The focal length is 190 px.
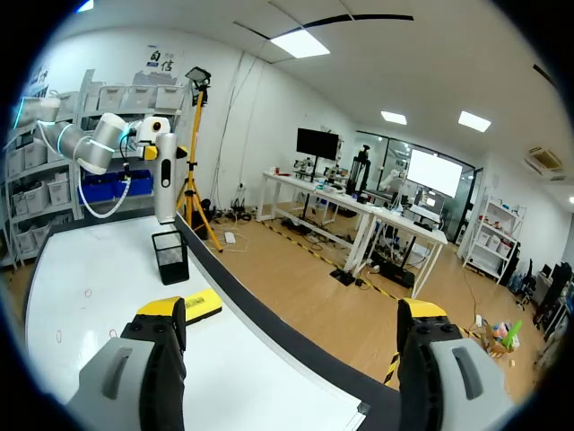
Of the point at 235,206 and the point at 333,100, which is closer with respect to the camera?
the point at 235,206

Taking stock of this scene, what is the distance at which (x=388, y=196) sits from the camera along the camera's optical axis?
3.05m

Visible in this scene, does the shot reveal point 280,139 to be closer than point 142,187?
No

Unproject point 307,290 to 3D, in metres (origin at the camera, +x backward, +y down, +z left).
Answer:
(-1.585, 0.623, -0.136)

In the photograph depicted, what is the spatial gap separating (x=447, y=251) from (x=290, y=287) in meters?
3.86

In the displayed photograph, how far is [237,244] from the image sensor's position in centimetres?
206.0

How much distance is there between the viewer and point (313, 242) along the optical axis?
8.263 ft

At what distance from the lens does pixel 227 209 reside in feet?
9.51

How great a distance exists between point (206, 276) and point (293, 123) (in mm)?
3588

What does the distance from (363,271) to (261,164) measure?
2375 millimetres

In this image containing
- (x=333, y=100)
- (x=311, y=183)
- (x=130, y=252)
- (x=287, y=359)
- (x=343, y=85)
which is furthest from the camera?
(x=333, y=100)

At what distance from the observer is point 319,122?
3.95 metres

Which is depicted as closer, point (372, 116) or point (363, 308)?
point (363, 308)

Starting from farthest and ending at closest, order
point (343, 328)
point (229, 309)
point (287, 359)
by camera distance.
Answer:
1. point (343, 328)
2. point (229, 309)
3. point (287, 359)

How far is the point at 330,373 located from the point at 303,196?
13.952ft

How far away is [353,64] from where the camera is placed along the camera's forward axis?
195.2 centimetres

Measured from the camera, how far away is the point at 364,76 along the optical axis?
88.33 inches

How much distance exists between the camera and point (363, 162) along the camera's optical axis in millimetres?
3876

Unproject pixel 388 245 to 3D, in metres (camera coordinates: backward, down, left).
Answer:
(-2.523, 0.382, -1.435)

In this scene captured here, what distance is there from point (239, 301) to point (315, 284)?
1.43 meters

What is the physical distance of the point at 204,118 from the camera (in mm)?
2093

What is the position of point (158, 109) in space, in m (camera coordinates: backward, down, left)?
(-1.236, -1.042, 1.269)

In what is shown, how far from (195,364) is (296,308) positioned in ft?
4.12
